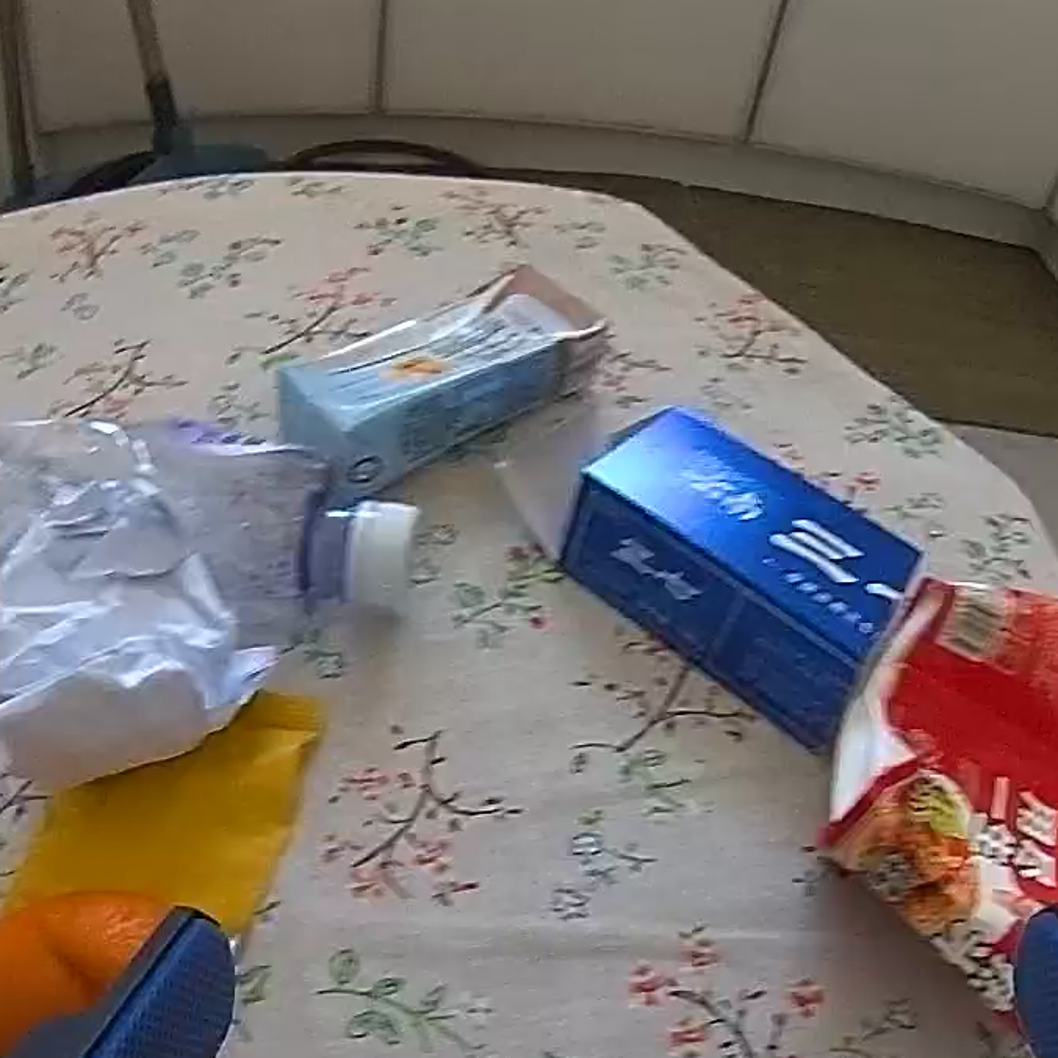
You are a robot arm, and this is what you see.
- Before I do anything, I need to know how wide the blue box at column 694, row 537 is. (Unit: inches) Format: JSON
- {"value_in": 2.8}
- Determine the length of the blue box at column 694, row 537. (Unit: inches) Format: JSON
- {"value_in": 4.1}
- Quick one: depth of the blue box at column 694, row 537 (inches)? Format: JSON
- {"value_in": 11.4}
